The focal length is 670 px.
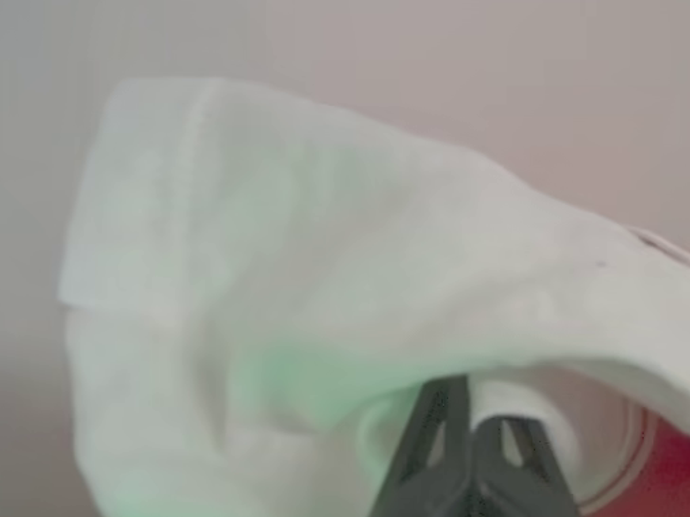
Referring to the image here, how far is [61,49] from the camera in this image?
0.228 meters

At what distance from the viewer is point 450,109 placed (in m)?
0.257

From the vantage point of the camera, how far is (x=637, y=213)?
301 mm

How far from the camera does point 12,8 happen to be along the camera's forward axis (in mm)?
220

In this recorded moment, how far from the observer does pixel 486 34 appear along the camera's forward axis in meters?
0.244

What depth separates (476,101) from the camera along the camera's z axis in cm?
25.7

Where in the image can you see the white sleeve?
(269, 247)

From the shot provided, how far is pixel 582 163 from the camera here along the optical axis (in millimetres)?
281

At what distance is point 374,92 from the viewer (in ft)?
0.820
